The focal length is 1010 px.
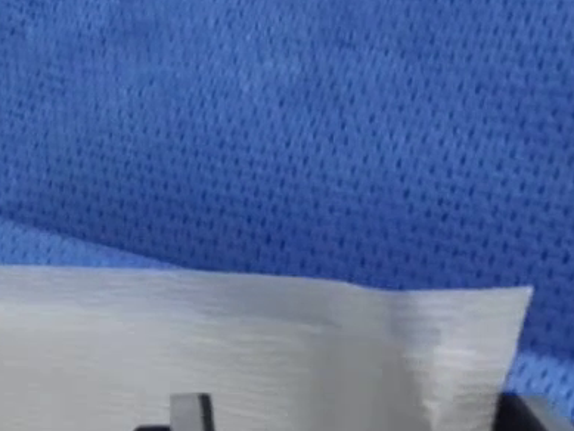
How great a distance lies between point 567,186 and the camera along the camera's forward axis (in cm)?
24.6

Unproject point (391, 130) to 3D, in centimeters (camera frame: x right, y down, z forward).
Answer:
(2.6, -2.1, 26.6)

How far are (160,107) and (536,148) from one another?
104mm

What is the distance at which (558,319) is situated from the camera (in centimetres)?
23.9

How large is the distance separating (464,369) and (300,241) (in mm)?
78

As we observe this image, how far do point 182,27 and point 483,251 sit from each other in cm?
11.3

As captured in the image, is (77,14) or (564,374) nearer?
(564,374)

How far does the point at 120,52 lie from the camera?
307mm

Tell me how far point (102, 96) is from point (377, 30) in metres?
0.083

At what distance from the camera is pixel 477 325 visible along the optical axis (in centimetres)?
20.2

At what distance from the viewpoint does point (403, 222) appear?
0.258m

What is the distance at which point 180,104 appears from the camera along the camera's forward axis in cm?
29.1

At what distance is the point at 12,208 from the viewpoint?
302 millimetres

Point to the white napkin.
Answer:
[50,394]

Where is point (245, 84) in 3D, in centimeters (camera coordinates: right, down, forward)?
(-1.2, -3.6, 28.6)

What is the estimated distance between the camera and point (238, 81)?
0.287m
